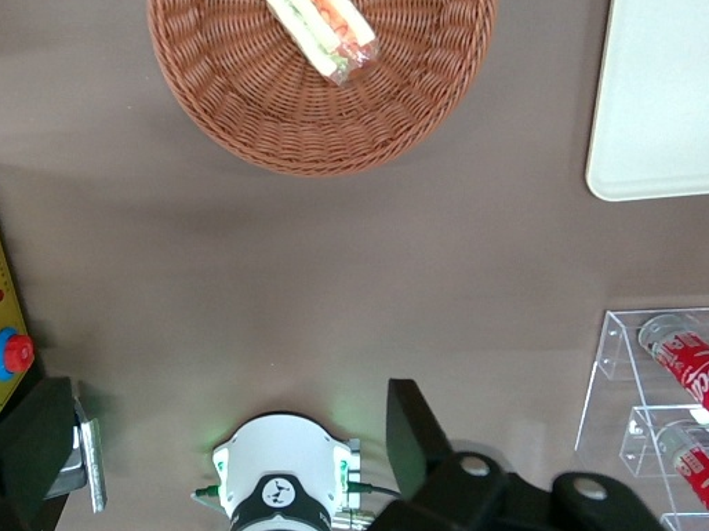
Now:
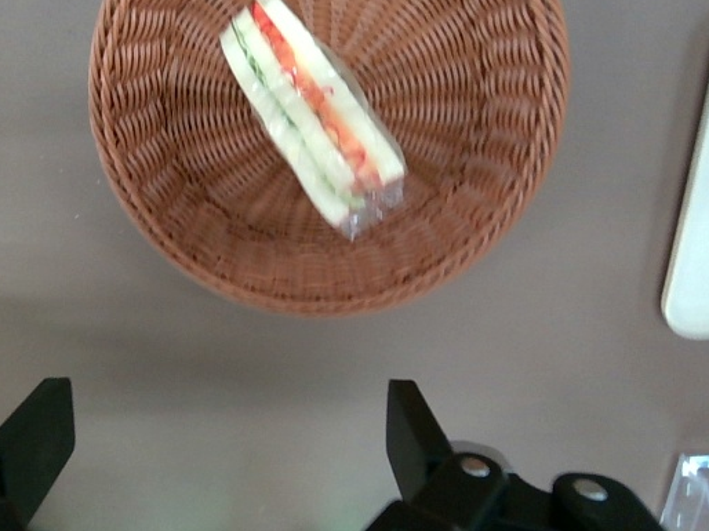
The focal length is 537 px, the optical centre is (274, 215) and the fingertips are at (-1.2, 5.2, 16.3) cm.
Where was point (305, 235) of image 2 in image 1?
[306, 119]
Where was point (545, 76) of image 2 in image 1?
out of view
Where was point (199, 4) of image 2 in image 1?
out of view
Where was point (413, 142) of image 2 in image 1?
[388, 40]
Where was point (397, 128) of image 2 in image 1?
[376, 28]
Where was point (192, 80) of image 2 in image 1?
out of view
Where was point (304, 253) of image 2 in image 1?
[305, 131]
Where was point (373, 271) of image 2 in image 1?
[358, 142]
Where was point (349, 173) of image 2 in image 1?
[337, 39]
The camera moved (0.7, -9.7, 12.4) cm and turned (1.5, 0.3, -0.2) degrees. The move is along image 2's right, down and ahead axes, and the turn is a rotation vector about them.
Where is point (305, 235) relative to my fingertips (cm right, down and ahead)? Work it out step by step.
In image 1: (306, 119)
Lens distortion: small
With the camera's turn undone = (306, 119) rotated by (-1.5, -0.3, 0.2) degrees = (303, 134)
Shift in y = 134 - 235 = -101 px
Pixels from centre = 134 - 215 = -81 px
Depth = (focal length * move down - pixels from centre * move ahead) / shift = (537 * (-9.7) - (-81) * 12.4) / (-101) = (-5208.9 - (-1004.4)) / (-101) = -4204.5 / (-101) = 41.6 cm
Right of the camera = (x - centre x) * depth / focal length = (305 - 274) * 41.6 / 537 = 2.4 cm
Down from the camera = (y - centre y) * depth / focal length = (235 - 215) * 41.6 / 537 = 1.5 cm
From the fingertips = (right, down, depth) - fingertips = (2.4, 1.5, 41.6) - (-1.2, 5.2, 16.3) = (3.6, -3.7, 25.3) cm
Between the fingers? no
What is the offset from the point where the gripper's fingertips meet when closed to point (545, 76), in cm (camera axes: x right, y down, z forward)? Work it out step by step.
In image 1: out of view, so can't triangulate
Depth by eye: about 31.4 cm
Right of the camera: about 16.0 cm
Down from the camera: about -8.2 cm
From the fingertips = (right, down, depth) - fingertips = (16.0, -8.2, 31.4) - (-1.2, 5.2, 16.3) = (17.2, -13.4, 15.1) cm
Between the fingers? no
